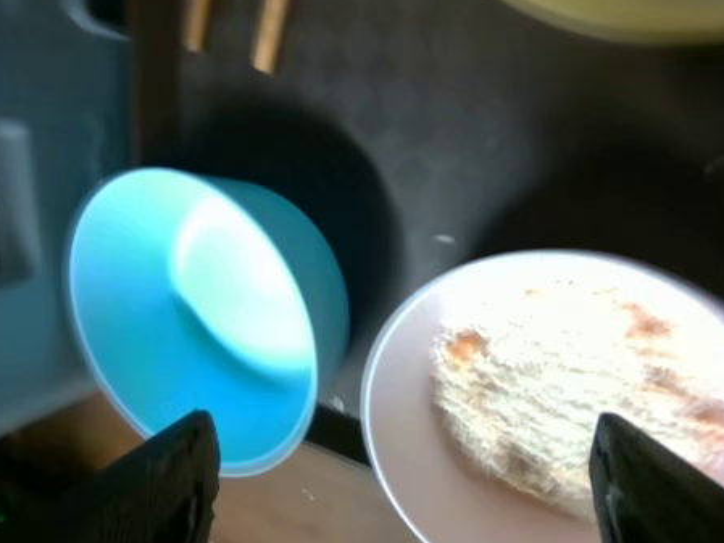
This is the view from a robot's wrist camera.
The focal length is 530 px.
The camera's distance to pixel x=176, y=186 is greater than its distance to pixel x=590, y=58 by 4.5 centimetres.
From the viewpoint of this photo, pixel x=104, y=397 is 31.9 centimetres away.
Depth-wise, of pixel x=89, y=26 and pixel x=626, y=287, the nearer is pixel x=626, y=287.
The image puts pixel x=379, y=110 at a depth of 18.9 centimetres.
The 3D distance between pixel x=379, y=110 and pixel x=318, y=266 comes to 6.1 centimetres.
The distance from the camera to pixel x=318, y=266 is 19.4 centimetres.
